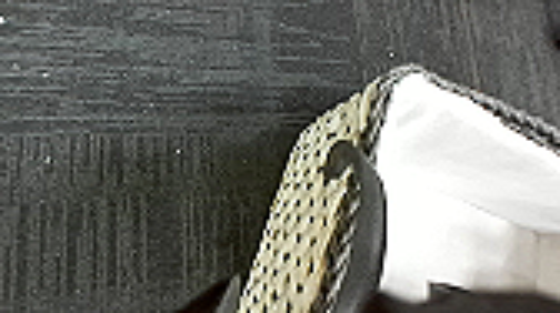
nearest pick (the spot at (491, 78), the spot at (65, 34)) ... The spot at (65, 34).
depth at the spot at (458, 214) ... 0.40 m.
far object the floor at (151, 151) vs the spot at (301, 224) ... The floor at (151, 151).
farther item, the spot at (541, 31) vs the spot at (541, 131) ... The spot at (541, 31).
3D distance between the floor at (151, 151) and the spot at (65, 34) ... 0.16 m.
